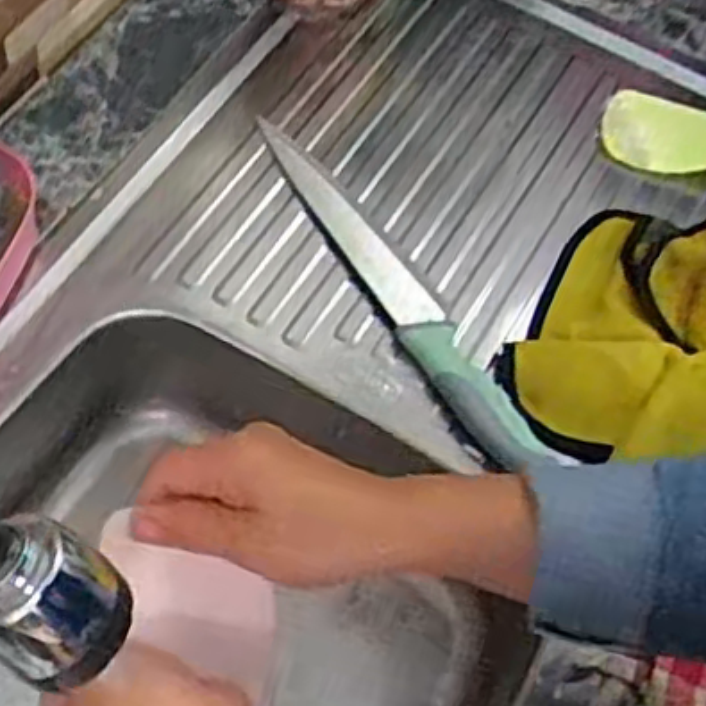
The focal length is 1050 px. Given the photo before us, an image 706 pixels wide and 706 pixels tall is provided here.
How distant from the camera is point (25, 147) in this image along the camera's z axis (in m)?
0.679

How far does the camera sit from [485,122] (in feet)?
2.500

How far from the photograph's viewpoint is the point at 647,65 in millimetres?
804

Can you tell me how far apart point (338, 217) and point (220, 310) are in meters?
0.103

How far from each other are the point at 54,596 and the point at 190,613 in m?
0.142

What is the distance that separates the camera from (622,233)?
704 millimetres

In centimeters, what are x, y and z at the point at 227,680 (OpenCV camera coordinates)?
(-5.8, 15.0, 48.4)

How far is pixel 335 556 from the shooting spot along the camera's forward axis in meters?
0.434

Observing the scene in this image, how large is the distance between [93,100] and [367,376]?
274mm

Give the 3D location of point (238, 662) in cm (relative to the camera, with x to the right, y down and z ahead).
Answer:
(-5.3, 14.2, 48.4)

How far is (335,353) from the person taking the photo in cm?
64.6

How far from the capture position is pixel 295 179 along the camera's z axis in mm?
698

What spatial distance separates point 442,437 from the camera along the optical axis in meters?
0.627

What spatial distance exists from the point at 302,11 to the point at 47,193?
0.827 feet

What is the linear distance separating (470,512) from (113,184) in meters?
0.362

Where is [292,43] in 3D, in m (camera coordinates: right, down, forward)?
(-0.047, -0.236, 0.798)

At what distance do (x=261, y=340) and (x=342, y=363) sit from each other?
0.051 m

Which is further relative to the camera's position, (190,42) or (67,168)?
(190,42)

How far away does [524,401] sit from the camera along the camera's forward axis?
2.099 ft
